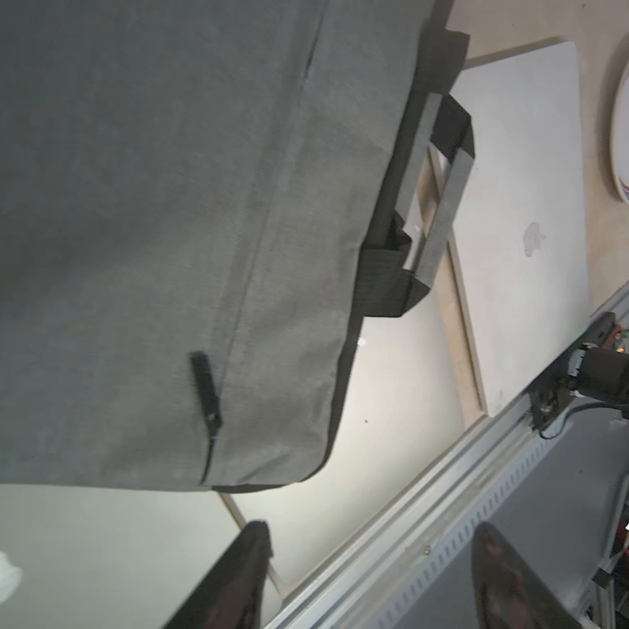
depth from camera for the laptop bag at x=63, y=217
Give it in millimetres.
=> 135
Report the horizontal and vertical correction that brings the gripper in line with the laptop bag at x=63, y=217. Give it in millimetres.
=> 112 to the left, then 62 up
